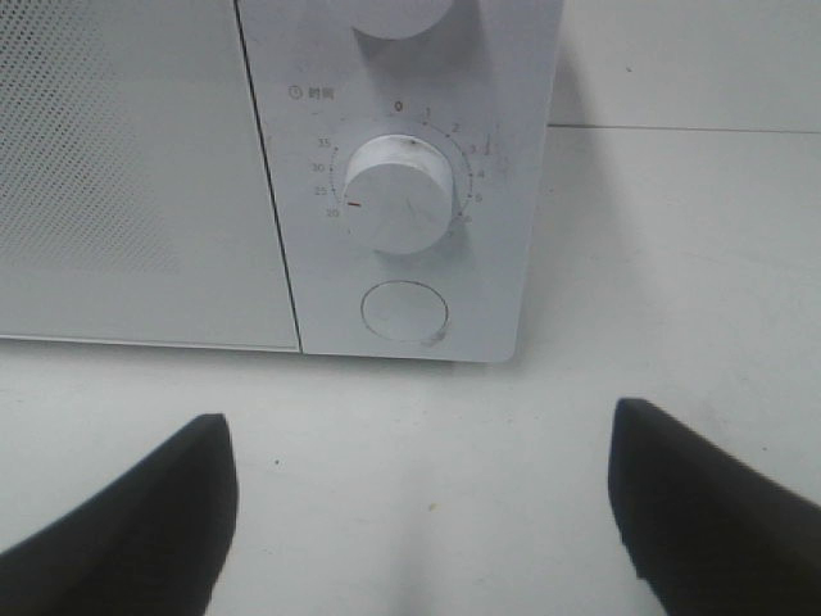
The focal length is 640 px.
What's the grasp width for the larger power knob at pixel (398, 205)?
35 millimetres

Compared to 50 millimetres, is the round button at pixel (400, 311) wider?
Nope

